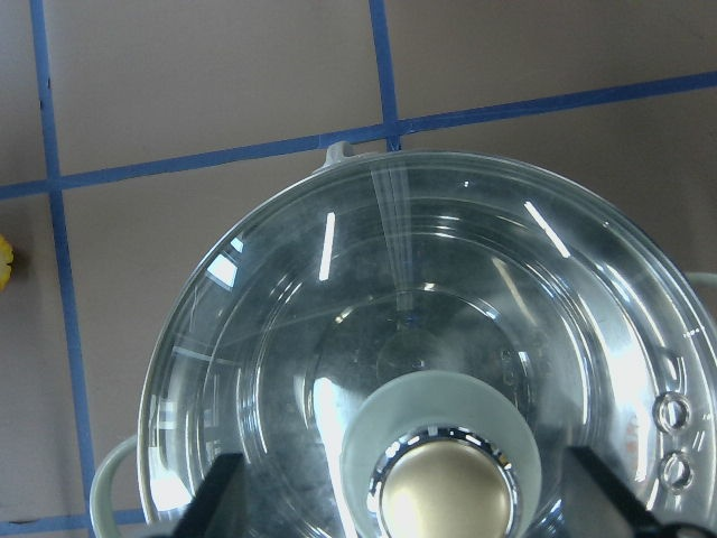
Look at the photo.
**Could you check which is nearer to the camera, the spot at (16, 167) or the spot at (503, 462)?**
The spot at (503, 462).

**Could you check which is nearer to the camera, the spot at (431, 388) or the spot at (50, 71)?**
The spot at (431, 388).

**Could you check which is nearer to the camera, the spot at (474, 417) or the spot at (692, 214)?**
The spot at (474, 417).

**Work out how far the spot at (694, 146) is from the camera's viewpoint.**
About 13.1 inches.

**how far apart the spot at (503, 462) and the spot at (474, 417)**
About 0.6 inches.

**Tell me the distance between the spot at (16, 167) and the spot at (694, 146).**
About 18.3 inches.

